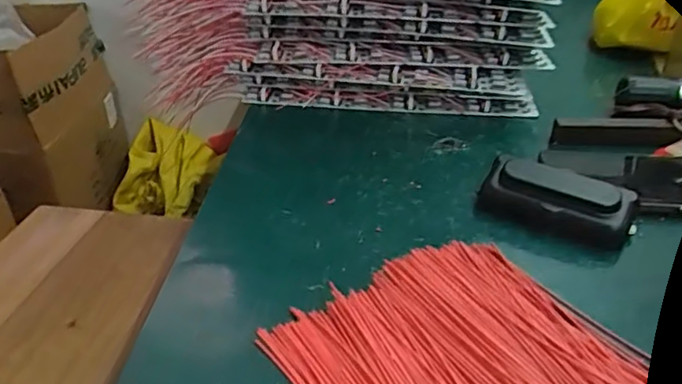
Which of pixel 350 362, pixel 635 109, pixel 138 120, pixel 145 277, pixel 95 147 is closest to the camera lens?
pixel 350 362

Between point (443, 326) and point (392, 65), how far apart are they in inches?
12.38

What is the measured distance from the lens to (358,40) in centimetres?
56.3

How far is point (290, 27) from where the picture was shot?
0.57 metres

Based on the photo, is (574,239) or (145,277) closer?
(574,239)

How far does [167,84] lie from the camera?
2.212 ft

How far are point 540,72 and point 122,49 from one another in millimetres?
1232

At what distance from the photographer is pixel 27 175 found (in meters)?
1.22

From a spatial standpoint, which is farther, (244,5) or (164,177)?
(164,177)

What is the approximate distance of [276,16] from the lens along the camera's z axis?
0.55 m

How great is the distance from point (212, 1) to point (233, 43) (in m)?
0.05

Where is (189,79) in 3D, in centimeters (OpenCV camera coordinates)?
(-16.6, -12.3, 63.6)

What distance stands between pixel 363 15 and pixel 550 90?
0.20 metres

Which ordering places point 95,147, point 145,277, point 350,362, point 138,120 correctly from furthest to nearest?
point 138,120
point 95,147
point 145,277
point 350,362

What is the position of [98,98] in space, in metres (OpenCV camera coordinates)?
(-0.585, -0.224, 1.399)

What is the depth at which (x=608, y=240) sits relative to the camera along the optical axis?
0.40 metres

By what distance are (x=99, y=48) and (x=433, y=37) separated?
1.16 m

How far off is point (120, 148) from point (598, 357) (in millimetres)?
1375

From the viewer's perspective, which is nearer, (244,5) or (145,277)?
(244,5)

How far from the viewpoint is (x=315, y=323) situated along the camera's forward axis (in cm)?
33.5

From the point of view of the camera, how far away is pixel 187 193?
1.44 meters

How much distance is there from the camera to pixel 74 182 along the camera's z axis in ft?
4.30

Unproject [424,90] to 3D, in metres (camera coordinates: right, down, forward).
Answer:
(0.082, -0.099, 0.563)
